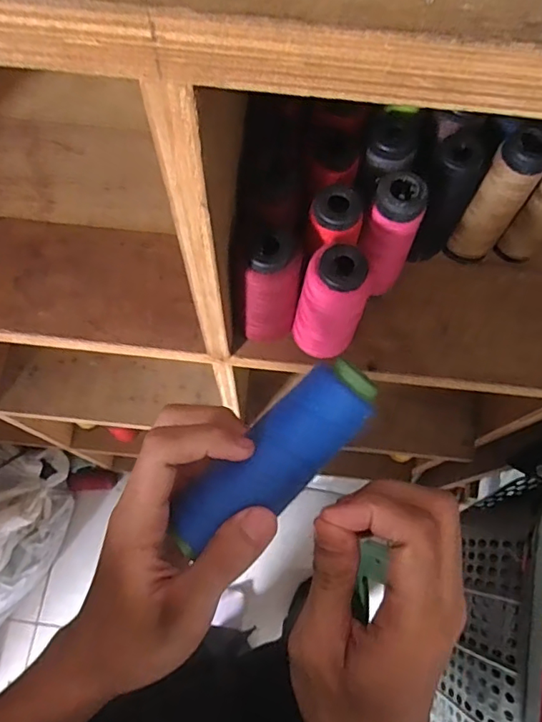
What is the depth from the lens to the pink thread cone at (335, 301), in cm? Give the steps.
Edges: (347, 245), (317, 359)
Real span parallel to the image plane ~ 8.1 cm
Span in the image = sqrt((347 - 317)**2 + (359 - 245)**2) = 118 px
Focal length ~ 530 px
Distance from the camera = focal length * real span / span in the image = 530 * 8.1 / 118 = 36.4 cm
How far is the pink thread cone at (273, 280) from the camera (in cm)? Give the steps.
Edges: (277, 231), (265, 342)
Real span parallel to the image plane ~ 7.8 cm
Span in the image = sqrt((277 - 265)**2 + (342 - 231)**2) = 112 px
Distance from the camera = focal length * real span / span in the image = 530 * 7.8 / 112 = 36.9 cm
